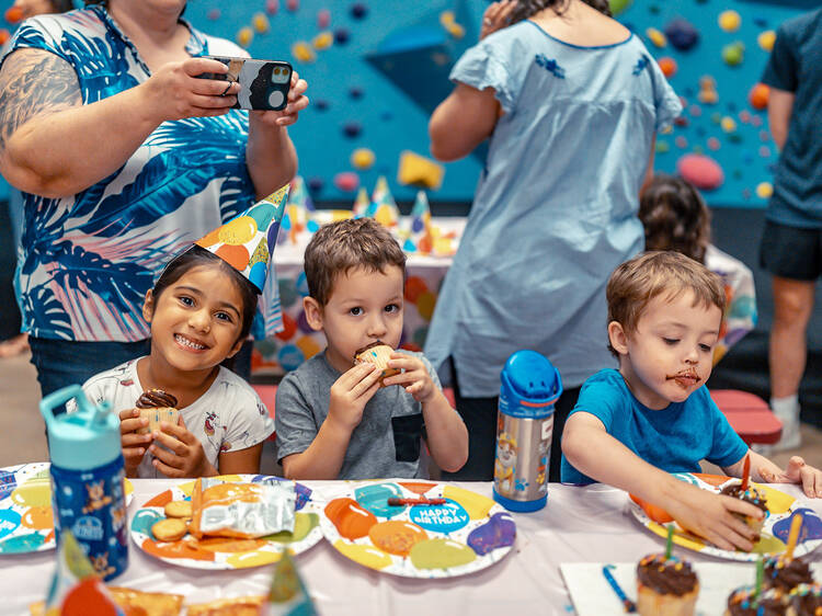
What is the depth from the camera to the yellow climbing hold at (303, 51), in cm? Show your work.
Opposite edges: (291, 52), (315, 52)
Actual size parallel to the image plane ≈ 20.3 cm
Size in pixels = 315 - 291 = 24 px
Focal length ≈ 770 px
Depth = focal length × actual size / size in pixels = 770 × 20.3 / 24 = 651.3 cm
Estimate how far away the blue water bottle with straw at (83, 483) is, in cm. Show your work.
Opposite edges: (80, 385), (103, 580)
Actual size parallel to the image plane ≈ 23.6 cm
Size in pixels = √((103 - 80)² + (580 - 385)²) = 196 px
Depth = focal length × actual size / size in pixels = 770 × 23.6 / 196 = 92.7 cm
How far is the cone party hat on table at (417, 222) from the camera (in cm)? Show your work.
Opposite edges: (423, 191), (416, 253)
Actual size parallel to the image plane ≈ 25.5 cm
Size in pixels = √((423 - 416)² + (253 - 191)²) = 62 px
Depth = focal length × actual size / size in pixels = 770 × 25.5 / 62 = 316.7 cm
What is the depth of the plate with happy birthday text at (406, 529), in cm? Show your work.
Opposite edges: (322, 530), (517, 530)
Actual size parallel to the image plane ≈ 28.4 cm
Size in pixels = 517 - 322 = 195 px
Depth = focal length × actual size / size in pixels = 770 × 28.4 / 195 = 112.1 cm
